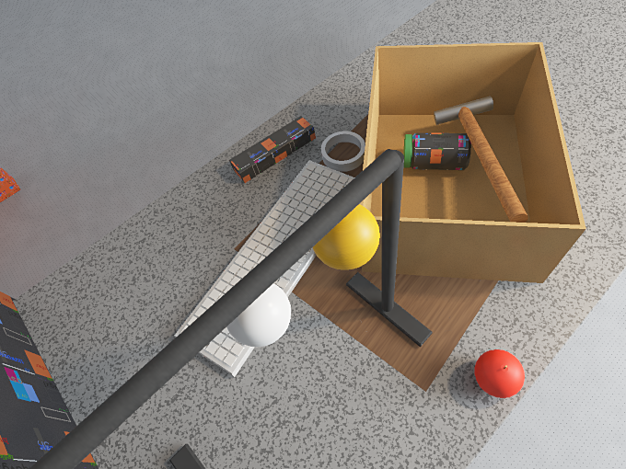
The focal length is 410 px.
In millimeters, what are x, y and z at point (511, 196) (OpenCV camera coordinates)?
(302, -58, 617)

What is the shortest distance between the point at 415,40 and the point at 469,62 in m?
0.321

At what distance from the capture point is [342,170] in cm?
85.2

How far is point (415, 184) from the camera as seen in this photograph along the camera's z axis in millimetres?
809

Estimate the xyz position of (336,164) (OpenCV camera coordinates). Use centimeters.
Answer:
(4.8, -14.4, 83.9)

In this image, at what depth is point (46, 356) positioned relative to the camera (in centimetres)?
73.0

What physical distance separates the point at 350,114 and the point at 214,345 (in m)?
0.582

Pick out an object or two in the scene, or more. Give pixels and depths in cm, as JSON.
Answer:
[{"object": "hammer", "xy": [485, 153], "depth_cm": 69.5}, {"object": "box", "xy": [272, 149], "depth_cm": 86.8}, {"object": "ball", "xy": [350, 241], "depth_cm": 36.4}, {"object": "jar", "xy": [436, 151], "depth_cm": 76.6}]

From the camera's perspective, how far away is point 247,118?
1.966 metres

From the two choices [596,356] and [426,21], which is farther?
[596,356]

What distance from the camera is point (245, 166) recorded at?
2.798ft

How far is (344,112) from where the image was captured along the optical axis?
3.108 ft

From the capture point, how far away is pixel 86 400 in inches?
26.73

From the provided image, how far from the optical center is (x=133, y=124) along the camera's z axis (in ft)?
6.734

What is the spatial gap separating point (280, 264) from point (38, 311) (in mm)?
678

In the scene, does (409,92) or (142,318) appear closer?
(142,318)

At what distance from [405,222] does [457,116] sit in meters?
0.351

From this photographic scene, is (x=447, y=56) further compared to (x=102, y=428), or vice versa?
(x=447, y=56)
